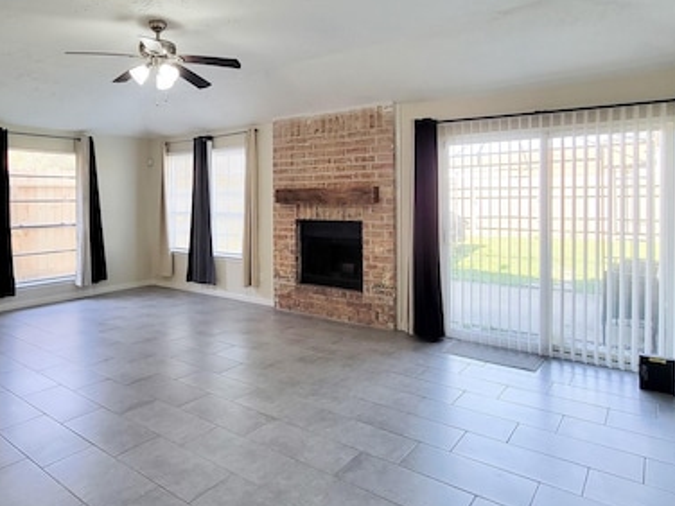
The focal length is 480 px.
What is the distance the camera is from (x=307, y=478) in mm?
2686

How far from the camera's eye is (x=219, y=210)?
277 inches

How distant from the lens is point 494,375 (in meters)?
4.35

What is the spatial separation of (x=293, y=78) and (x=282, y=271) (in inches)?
101

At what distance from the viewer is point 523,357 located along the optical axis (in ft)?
15.9

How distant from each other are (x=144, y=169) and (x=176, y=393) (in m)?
5.15

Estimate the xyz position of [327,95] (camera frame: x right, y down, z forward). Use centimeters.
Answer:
(-15, -179, 532)

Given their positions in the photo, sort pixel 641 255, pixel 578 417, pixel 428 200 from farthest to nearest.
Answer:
pixel 428 200 > pixel 641 255 > pixel 578 417

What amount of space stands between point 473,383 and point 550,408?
57 cm

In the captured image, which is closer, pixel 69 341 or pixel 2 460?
pixel 2 460

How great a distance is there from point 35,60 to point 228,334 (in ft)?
11.1

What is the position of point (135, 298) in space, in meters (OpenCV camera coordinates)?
(-3.04, 0.67, 6.85)

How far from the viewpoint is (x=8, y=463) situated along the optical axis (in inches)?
101

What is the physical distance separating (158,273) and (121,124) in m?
2.61

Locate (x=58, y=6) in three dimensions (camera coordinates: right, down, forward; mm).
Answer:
(-1927, -1701, 2876)

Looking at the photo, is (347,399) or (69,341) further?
(69,341)

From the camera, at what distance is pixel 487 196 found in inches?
197

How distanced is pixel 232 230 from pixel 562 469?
509cm

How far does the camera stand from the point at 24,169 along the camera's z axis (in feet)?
19.8

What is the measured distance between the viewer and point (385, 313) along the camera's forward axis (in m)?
5.68

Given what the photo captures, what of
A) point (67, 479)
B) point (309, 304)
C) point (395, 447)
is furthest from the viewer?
point (309, 304)

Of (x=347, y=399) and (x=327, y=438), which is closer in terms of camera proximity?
(x=327, y=438)

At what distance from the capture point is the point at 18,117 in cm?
547
